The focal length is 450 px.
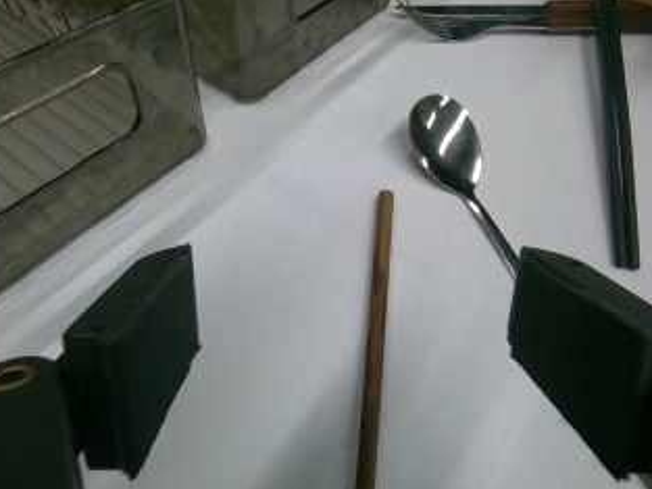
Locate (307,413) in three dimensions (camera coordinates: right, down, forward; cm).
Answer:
(-0.6, 5.7, 15.4)

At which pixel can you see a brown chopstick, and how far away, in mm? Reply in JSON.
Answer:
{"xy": [375, 340], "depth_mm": 168}

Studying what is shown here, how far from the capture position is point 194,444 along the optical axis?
0.477ft

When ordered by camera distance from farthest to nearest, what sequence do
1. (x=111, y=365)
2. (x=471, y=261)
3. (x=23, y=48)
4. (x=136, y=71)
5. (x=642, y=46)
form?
1. (x=642, y=46)
2. (x=23, y=48)
3. (x=471, y=261)
4. (x=136, y=71)
5. (x=111, y=365)

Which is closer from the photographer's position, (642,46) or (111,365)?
(111,365)

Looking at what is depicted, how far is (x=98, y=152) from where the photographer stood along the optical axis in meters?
0.171

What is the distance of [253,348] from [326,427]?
38 millimetres

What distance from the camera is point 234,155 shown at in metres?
0.221

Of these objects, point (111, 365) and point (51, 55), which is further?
point (51, 55)

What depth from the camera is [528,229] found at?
8.10 inches

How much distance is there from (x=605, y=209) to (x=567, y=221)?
23mm

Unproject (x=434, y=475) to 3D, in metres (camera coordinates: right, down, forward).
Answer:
(0.035, 0.074, 0.145)

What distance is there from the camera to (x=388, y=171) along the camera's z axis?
0.221 meters

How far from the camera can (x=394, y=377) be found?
0.533 ft

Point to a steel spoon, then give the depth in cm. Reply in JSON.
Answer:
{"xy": [444, 142], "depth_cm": 21.5}

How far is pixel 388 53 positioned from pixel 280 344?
0.654 ft

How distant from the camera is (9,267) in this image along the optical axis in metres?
0.165

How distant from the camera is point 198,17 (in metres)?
0.217
